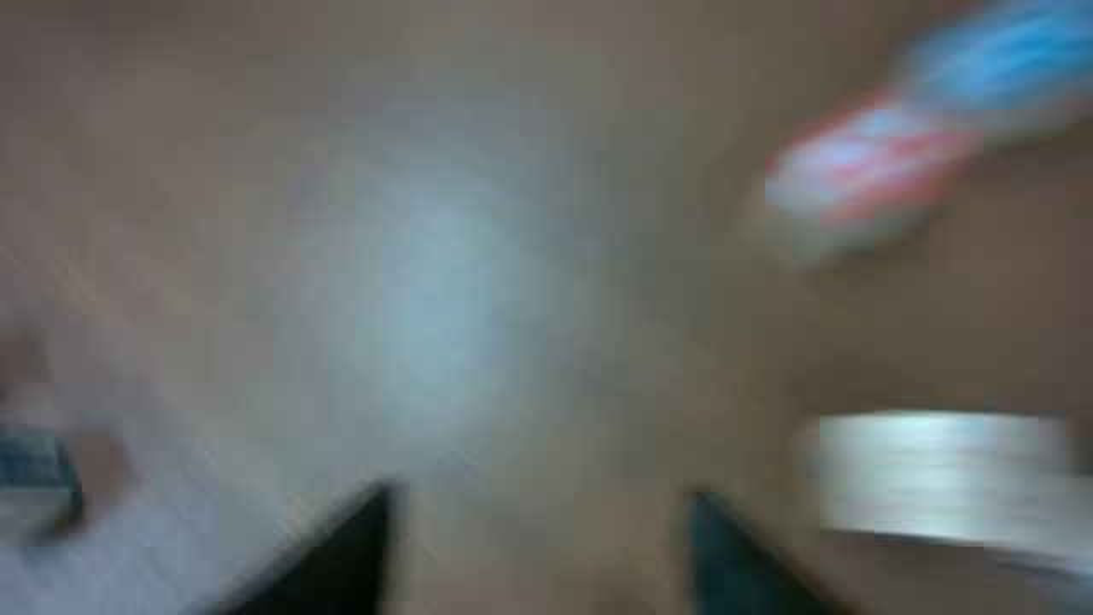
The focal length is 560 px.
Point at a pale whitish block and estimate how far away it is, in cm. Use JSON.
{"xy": [931, 462], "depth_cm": 14.7}
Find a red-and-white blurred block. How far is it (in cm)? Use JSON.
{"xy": [863, 171], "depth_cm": 17.8}
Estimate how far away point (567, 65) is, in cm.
24.6
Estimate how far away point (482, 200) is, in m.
0.23
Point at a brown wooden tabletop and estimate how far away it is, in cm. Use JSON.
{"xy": [427, 257], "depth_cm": 22.6}
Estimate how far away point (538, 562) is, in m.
0.18
